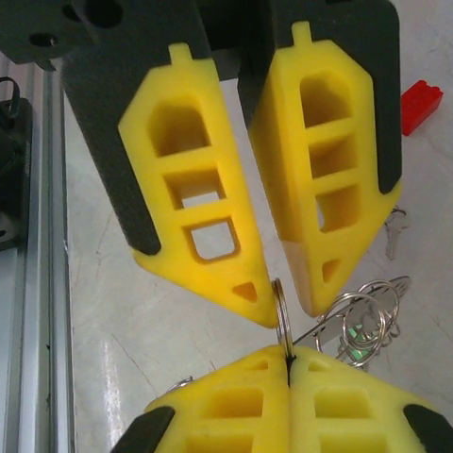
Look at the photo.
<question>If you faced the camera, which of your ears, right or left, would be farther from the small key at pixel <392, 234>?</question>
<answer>Right.</answer>
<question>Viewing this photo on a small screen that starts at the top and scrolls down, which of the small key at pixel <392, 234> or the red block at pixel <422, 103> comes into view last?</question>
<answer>The small key.</answer>
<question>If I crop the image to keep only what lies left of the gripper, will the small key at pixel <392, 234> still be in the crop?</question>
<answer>No.</answer>
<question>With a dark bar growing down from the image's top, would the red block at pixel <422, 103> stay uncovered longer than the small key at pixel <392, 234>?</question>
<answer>No.</answer>
